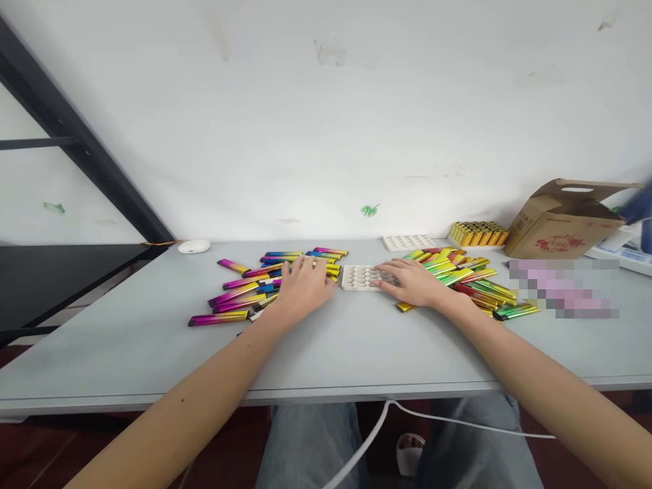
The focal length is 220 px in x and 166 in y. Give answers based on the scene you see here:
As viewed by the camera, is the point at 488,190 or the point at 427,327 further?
the point at 488,190

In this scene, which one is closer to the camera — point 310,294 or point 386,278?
point 310,294

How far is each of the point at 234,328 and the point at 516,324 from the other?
430 millimetres

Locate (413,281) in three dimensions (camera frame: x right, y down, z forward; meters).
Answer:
(0.139, 0.078, 0.324)

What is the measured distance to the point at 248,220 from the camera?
568mm

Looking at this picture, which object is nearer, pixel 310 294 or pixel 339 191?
pixel 310 294

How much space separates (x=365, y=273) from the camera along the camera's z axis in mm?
417

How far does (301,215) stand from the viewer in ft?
1.811

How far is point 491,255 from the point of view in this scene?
1.471 feet

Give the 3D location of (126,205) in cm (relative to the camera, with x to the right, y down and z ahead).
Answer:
(-41.8, -10.9, 52.9)

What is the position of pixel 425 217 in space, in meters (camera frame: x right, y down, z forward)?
(0.246, -0.090, 0.505)

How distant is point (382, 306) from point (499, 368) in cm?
16.9

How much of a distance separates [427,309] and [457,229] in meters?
0.300

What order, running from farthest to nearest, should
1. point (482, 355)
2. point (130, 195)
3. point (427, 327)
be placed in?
point (130, 195) > point (427, 327) > point (482, 355)

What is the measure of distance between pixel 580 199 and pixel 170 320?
789 millimetres

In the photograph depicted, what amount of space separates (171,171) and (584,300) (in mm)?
858

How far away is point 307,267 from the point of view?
14.40 inches

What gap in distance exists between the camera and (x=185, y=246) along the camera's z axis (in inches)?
21.97

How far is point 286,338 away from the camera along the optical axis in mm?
284

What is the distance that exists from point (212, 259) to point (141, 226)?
20.3cm

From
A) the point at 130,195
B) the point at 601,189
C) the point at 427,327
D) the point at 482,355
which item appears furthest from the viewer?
the point at 130,195

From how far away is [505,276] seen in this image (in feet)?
1.311

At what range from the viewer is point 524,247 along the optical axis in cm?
41.7
